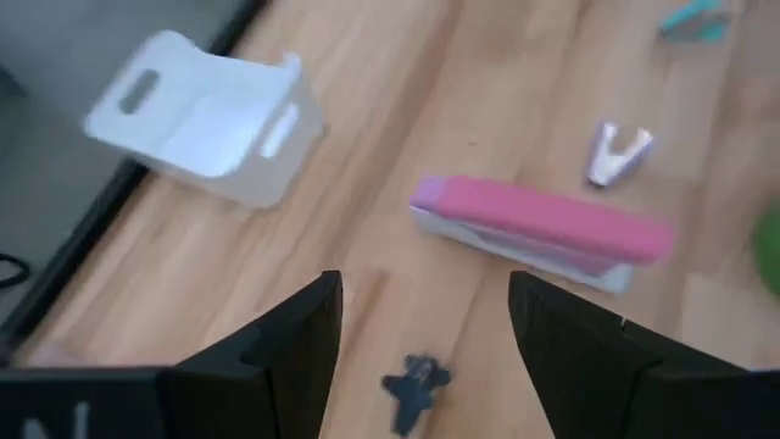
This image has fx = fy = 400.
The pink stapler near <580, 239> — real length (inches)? I'd guess 6.5 inches.
